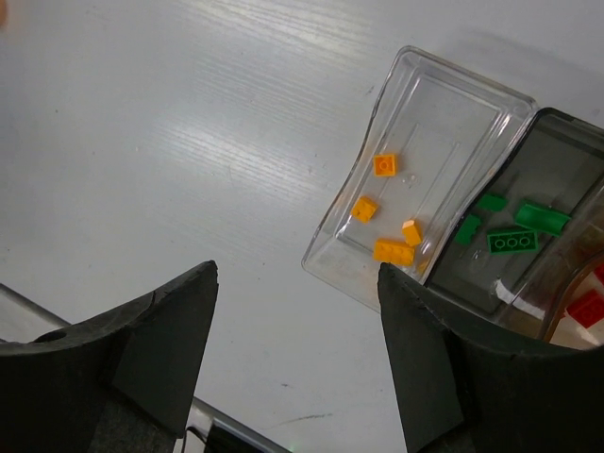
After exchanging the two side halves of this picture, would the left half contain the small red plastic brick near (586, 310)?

Yes.

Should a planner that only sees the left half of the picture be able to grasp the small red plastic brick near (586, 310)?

No.

